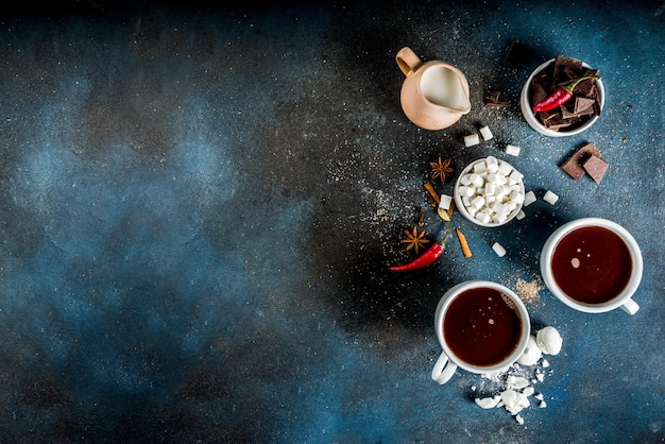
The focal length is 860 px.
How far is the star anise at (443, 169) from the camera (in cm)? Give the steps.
Edge pixels: (441, 156), (441, 182)
Actual size ≈ 2.9 cm
Apparent size = 182 - 156 = 26 px
Distance = focal length × actual size / apparent size = 860 × 2.9 / 26 = 95.9 cm
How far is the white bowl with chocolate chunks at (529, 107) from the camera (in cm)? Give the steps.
Edge pixels: (519, 97), (605, 97)
Actual size ≈ 9.2 cm
Apparent size = 605 - 519 = 86 px
Distance = focal length × actual size / apparent size = 860 × 9.2 / 86 = 92.0 cm
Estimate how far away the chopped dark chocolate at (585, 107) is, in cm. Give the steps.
Edge pixels: (574, 102), (594, 102)
Actual size ≈ 2.1 cm
Apparent size = 594 - 574 = 20 px
Distance = focal length × actual size / apparent size = 860 × 2.1 / 20 = 90.3 cm
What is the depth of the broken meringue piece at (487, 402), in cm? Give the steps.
Edge pixels: (475, 403), (501, 399)
Actual size ≈ 3.0 cm
Apparent size = √((501 - 475)² + (403 - 399)²) = 26 px
Distance = focal length × actual size / apparent size = 860 × 3.0 / 26 = 99.2 cm
